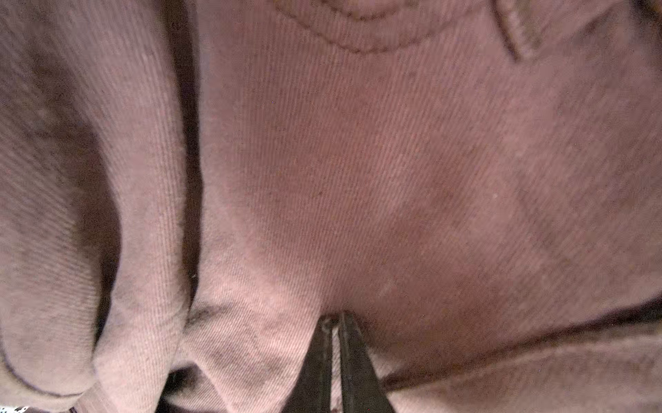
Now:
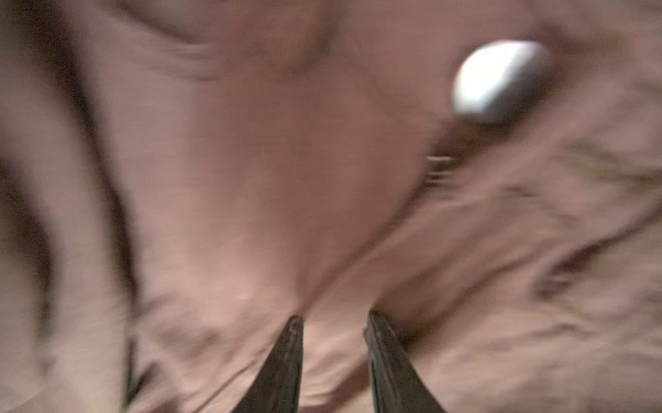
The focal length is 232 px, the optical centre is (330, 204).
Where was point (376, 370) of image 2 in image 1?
moved
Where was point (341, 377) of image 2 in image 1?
out of view
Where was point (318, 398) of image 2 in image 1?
out of view
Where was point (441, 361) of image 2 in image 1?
out of view
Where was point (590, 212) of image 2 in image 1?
out of view
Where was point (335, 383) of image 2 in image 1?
out of view
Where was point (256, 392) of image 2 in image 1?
on the gripper
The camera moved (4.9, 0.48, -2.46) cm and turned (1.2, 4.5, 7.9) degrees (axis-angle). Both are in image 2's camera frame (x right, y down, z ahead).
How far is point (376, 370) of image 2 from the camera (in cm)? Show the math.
In image 1: it moved, so can't triangulate
Depth by eye ≈ 8.6 cm
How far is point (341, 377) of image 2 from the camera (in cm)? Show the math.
In image 1: out of view, so can't triangulate
Depth by eye ≈ 11.1 cm
